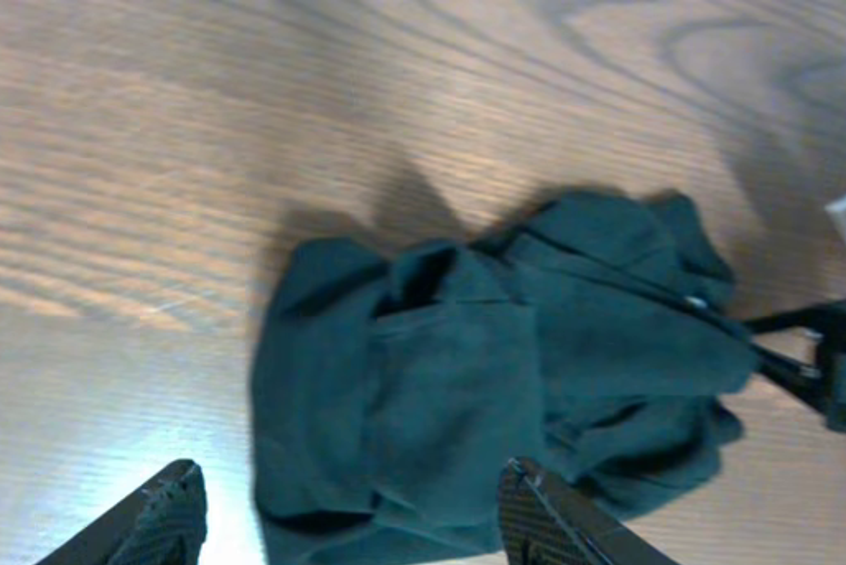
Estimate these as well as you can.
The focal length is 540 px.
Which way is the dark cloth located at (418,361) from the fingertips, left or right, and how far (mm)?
Right: 31mm.
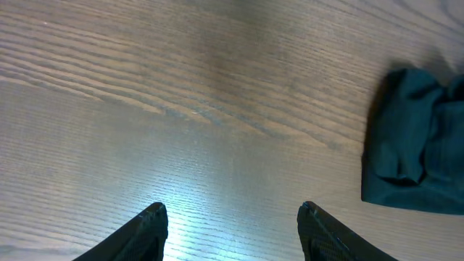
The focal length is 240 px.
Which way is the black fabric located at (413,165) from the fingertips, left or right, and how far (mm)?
Right: 234mm.
